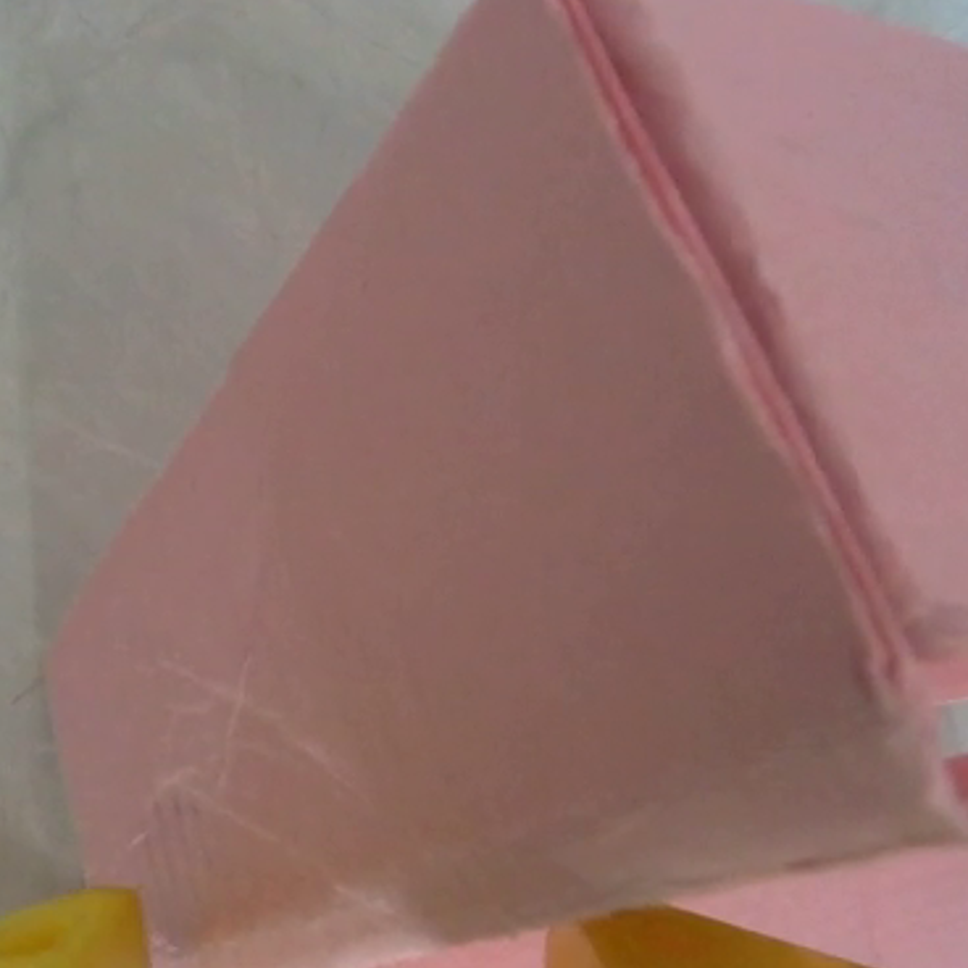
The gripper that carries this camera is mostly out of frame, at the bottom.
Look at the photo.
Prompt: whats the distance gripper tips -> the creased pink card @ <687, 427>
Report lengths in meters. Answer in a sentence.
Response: The separation between the fingertips and the creased pink card @ <687, 427> measures 0.061 m.

